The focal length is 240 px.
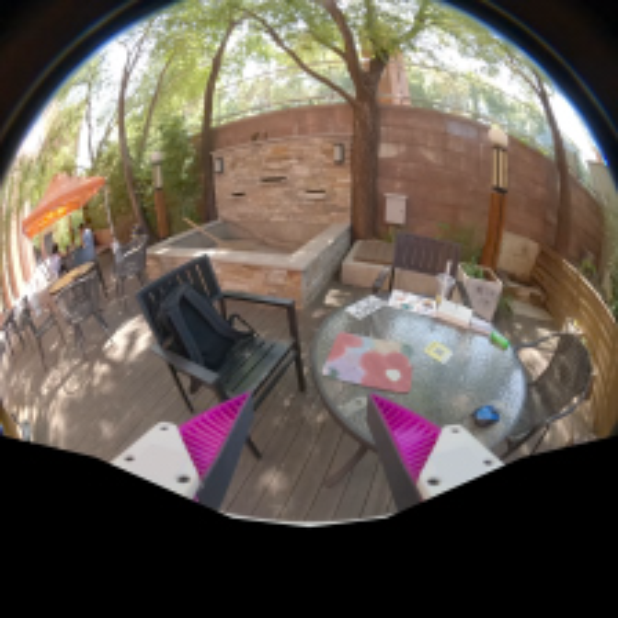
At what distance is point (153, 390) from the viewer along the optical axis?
4.744ft

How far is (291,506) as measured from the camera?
0.86m

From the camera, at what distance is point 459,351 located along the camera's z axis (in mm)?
706

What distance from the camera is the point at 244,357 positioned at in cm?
117.1

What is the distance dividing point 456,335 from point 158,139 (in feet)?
16.21

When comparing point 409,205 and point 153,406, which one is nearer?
point 153,406

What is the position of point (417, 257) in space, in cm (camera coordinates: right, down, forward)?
(74.7, -34.6, 152.1)

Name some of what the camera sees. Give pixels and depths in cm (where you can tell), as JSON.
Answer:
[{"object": "stone planter", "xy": [255, 263], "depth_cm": 219.3}, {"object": "dark patio chair", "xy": [208, 326], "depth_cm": 112.3}, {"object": "brick wall", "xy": [304, 166], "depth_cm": 319.7}, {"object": "orange umbrella", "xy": [62, 200]}, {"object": "round glass table", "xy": [437, 387]}]

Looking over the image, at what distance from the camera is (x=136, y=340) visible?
192.4 centimetres

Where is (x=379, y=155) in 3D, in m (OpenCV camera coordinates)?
(1.038, -2.258, 2.949)

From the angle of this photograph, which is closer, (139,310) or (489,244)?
(489,244)

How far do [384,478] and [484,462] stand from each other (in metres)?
1.25

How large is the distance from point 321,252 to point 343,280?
46.6 cm

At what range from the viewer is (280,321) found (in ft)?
6.98

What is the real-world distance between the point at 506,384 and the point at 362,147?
322.5 cm

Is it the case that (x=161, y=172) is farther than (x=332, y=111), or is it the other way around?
(x=161, y=172)

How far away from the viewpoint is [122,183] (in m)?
3.59

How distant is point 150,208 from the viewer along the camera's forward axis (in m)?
3.87
